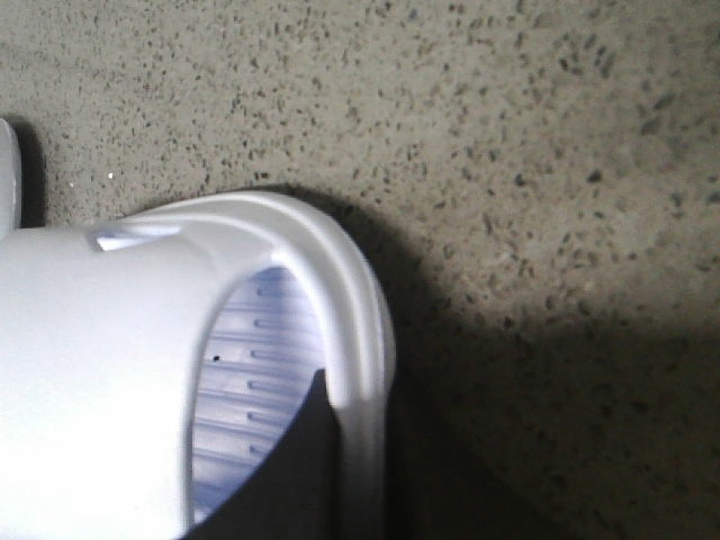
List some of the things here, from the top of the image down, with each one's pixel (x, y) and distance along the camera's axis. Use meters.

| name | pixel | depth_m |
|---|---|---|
| white plastic object | [10, 168] | 0.247 |
| white plastic object | [151, 361] | 0.128 |

